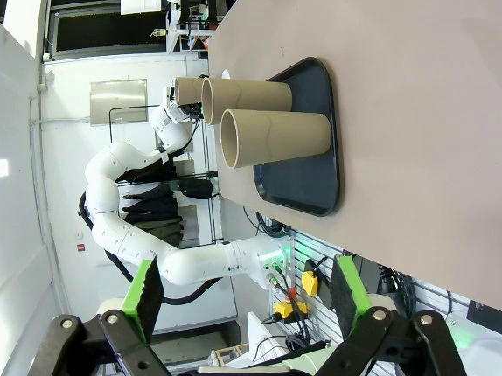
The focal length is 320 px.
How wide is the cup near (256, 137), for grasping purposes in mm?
70
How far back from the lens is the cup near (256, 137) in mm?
428
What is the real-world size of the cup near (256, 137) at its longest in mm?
173
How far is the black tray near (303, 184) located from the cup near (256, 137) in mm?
196
